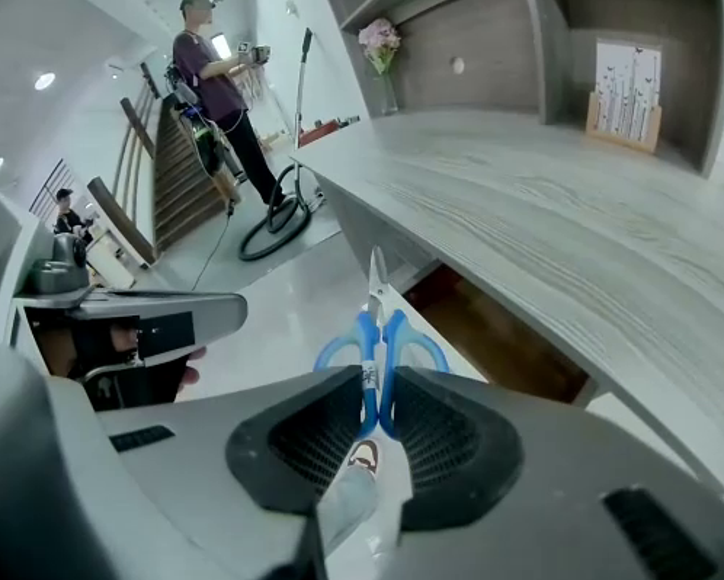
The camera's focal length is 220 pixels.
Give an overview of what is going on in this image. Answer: A gripper with black ribbed pads holds a pair of scissors near an open drawer beneath a pale wood-grain counter. Pink flowers in a vase and a card on a wooden stand sit on the counter. In the background, someone in a dark cap stands holding a device near a black hose, and another person is farther away by the stairs.
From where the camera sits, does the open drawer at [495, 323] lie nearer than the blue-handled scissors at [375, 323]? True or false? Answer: False.
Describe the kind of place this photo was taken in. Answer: It is a bright indoor room with white walls, ceiling lights and a staircase in the background.
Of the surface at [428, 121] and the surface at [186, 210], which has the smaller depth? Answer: The closer one is the surface at [428, 121].
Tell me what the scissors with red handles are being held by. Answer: The scissors' handles are blue, not red, and they are held between the gripper's black-padded jaws.
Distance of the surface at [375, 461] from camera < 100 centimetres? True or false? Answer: True.
